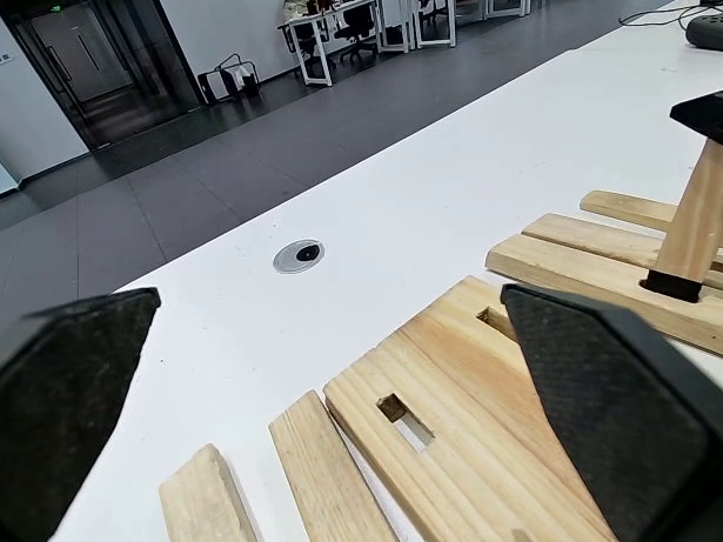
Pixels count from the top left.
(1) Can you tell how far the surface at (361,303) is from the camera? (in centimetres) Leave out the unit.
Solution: 33.4
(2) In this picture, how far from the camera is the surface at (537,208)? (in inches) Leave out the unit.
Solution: 15.3
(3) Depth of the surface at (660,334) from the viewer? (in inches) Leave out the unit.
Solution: 2.3
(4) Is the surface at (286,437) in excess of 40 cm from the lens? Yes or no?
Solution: no
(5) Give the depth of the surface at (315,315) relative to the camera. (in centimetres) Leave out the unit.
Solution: 33.5
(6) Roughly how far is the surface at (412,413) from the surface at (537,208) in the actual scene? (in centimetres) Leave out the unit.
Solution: 28.4
